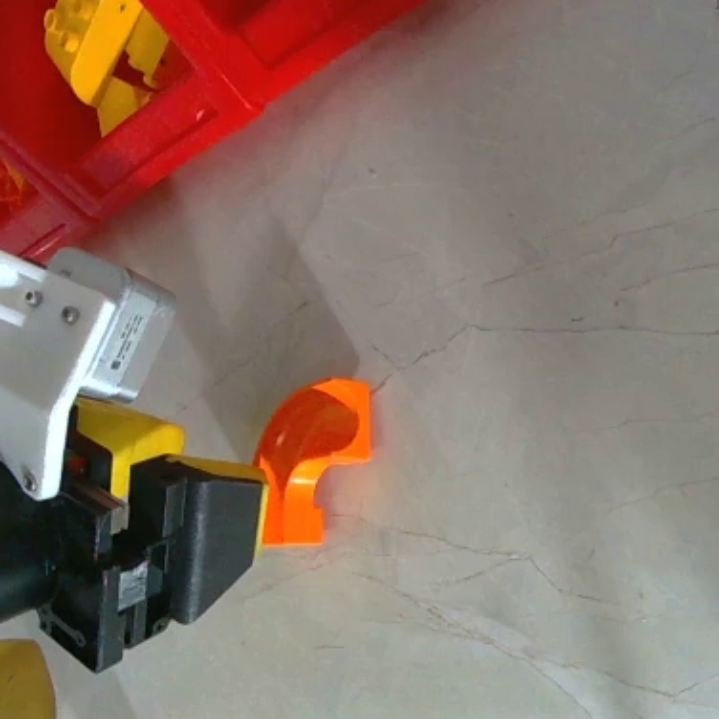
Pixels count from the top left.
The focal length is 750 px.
Q1. What move in the plane at right angles to the fingers makes the tool tip face the bins seen at [197, 96] head-on?
A) right by 3 inches, up by 2 inches
B) left by 3 inches, up by 2 inches
C) right by 3 inches, down by 2 inches
D) left by 3 inches, down by 2 inches
A1. B

Q2. Depth reading at the bins seen at [197, 96]?
A) 8 inches
B) 12 inches
A2. B

Q3. Left of the end effector or right of it, where's the arch seen at [306, 454]?
A) right
B) left
A3. B

Q4. I need the approach-axis distance from the fingertips to the arch seen at [306, 454].
A) 4 inches
B) 7 inches
A4. B

